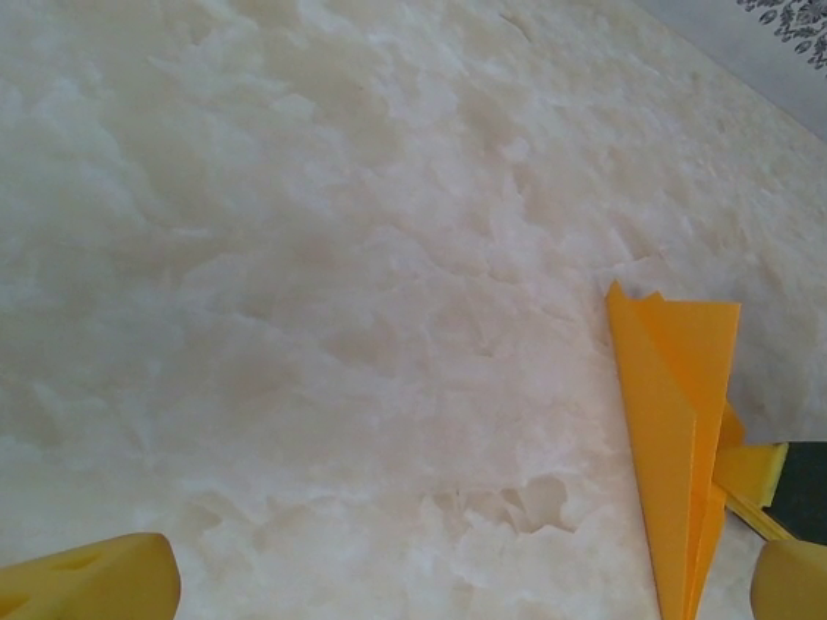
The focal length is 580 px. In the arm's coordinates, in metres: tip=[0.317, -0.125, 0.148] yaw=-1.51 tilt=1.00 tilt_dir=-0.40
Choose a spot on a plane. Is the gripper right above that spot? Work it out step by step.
Plane: pixel (675, 425)
Where the gripper would land: (241, 581)
Offset right in the picture ~ 0.191 m
Offset up in the picture ~ 0.076 m
Picture right, in the arm's axes = (cos(yaw), sin(yaw)) = (cos(-1.51), sin(-1.51)) = (0.061, -0.998)
Picture up, in the arm's axes = (-sin(yaw), cos(yaw)) = (0.998, 0.061)
Move = offset right * picture right + offset up * picture up = 0.191 * (0.061, -0.998) + 0.076 * (0.998, 0.061) = (0.087, -0.186) m
Goal = tip + move = (0.317, -0.125) + (0.087, -0.186) = (0.404, -0.311) m
Distance to move = sqrt(0.087**2 + (-0.186)**2) = 0.205 m
Lined up (within 0.02 m)? 0.205 >= 0.02, so no
